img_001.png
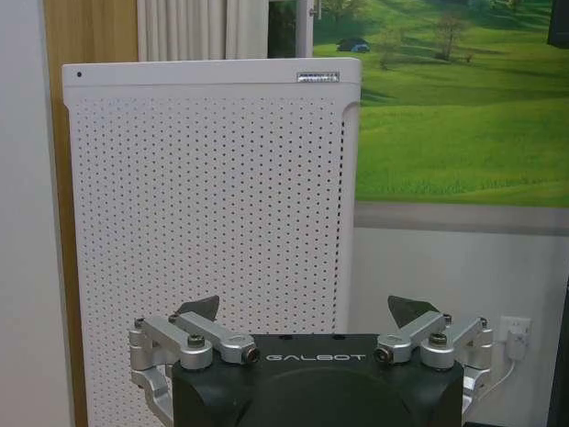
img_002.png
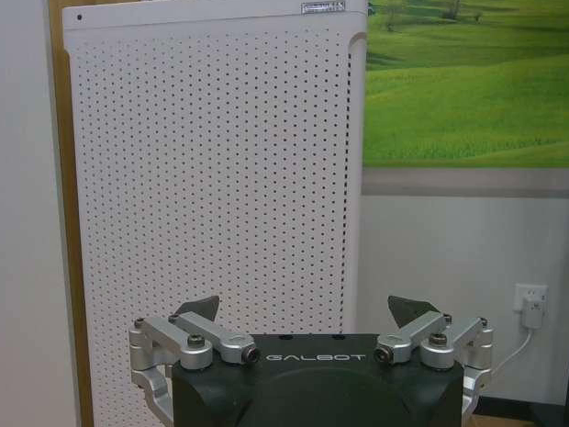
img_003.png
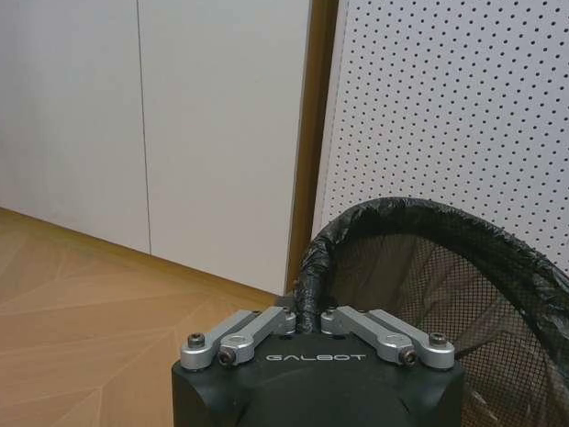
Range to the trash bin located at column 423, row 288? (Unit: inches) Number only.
11.3
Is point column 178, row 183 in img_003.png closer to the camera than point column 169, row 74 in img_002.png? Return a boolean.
false
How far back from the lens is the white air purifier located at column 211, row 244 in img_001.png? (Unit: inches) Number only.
26.2
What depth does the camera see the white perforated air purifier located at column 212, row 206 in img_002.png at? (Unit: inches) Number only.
25.7
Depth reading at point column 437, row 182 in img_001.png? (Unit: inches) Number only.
42.6
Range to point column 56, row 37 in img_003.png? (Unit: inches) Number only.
35.4
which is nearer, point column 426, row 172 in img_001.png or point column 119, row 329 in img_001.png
point column 119, row 329 in img_001.png
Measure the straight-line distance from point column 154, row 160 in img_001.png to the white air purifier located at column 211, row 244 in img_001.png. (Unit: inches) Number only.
7.3
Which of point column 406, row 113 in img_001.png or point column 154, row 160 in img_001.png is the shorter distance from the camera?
point column 154, row 160 in img_001.png
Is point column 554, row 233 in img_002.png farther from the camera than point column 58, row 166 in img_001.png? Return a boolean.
true
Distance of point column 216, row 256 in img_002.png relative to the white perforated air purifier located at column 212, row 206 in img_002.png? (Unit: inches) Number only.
3.7
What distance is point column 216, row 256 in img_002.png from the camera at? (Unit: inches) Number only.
26.1
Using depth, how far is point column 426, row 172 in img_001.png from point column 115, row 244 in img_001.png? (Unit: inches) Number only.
34.1
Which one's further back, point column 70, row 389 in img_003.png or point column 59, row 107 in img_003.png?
point column 59, row 107 in img_003.png
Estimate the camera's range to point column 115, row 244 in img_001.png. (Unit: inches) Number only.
27.6
